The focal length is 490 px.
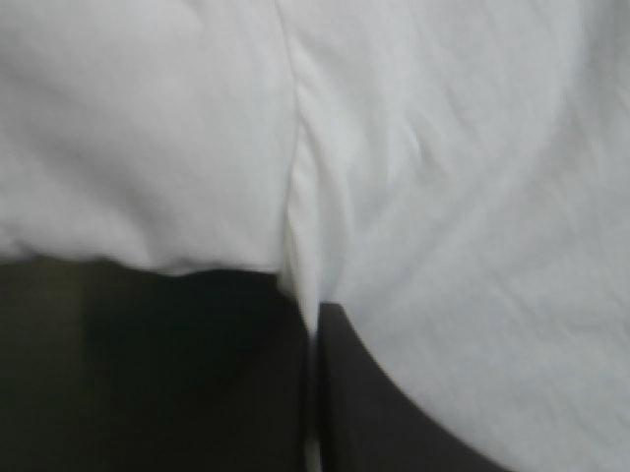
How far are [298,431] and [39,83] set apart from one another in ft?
0.28

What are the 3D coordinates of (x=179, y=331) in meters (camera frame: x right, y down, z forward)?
(-0.030, 0.028, 0.113)

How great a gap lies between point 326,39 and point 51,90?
60mm

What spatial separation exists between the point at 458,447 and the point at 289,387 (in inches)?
1.10

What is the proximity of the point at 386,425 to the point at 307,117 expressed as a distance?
69 mm

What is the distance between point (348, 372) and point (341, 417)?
0.046 feet

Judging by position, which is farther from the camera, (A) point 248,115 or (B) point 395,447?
(A) point 248,115

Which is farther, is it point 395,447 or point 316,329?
point 316,329

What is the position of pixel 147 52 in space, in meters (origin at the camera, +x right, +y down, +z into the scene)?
(-0.035, -0.034, 0.104)

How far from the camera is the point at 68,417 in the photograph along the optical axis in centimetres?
11.3

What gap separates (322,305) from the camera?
0.11 m

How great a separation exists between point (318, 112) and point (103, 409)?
0.278 ft

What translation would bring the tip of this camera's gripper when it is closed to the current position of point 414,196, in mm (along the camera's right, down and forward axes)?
(24, -35, 0)

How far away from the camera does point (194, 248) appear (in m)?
0.11

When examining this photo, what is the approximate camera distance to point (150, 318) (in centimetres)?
11.2

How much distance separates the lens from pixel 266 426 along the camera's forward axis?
0.226 feet

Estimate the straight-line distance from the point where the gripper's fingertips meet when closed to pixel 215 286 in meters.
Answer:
0.03

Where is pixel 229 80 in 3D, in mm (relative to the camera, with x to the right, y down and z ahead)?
(-18, -29, 107)

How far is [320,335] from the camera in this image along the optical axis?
0.10 metres

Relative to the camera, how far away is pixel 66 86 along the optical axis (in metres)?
0.10

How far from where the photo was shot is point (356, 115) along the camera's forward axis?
4.53 inches

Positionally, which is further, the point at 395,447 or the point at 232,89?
the point at 232,89

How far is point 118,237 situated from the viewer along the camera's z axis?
10.7cm
